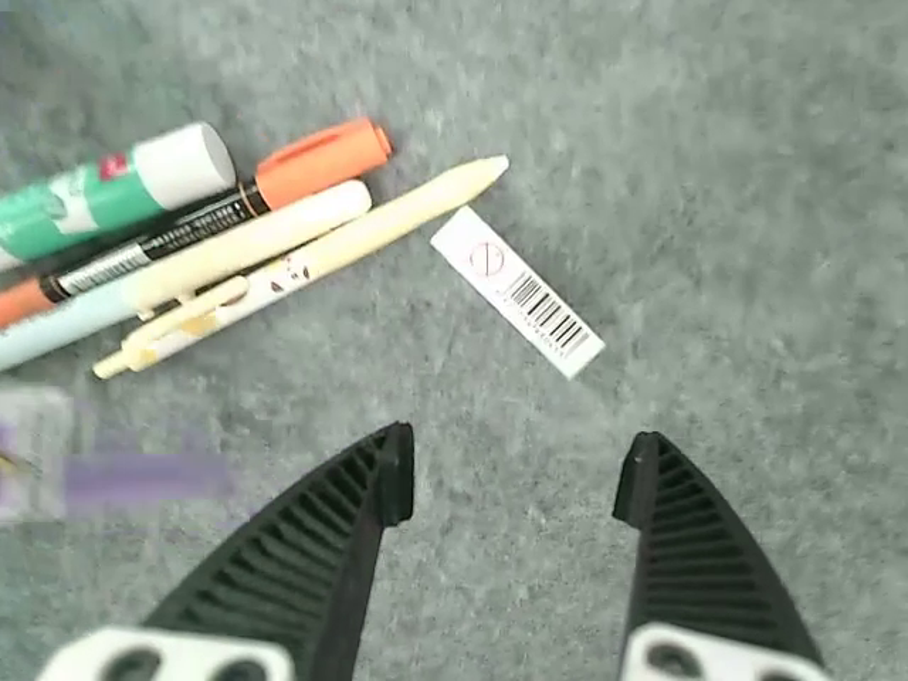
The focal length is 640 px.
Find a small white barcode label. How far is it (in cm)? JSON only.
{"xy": [518, 291], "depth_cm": 18.5}
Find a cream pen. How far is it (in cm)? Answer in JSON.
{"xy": [341, 234], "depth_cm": 18.9}
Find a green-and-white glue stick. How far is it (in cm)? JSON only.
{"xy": [114, 179], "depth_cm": 18.1}
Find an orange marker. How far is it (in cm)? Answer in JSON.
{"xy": [291, 163], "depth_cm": 18.6}
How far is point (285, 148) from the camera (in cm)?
19.4
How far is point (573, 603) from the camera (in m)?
0.213
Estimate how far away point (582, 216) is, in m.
0.196
